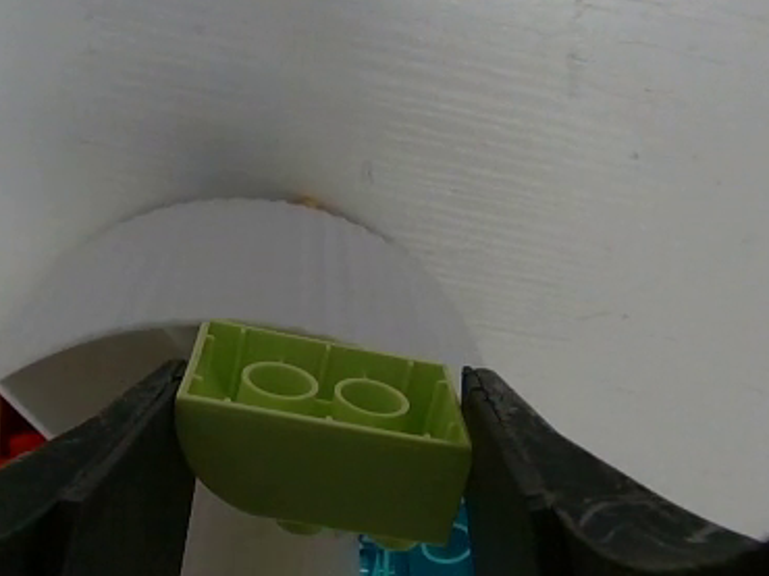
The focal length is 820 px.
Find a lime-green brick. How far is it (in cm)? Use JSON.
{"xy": [308, 431], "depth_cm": 12.5}
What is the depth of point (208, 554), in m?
0.16
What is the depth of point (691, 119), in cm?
23.9
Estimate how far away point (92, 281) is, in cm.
18.2
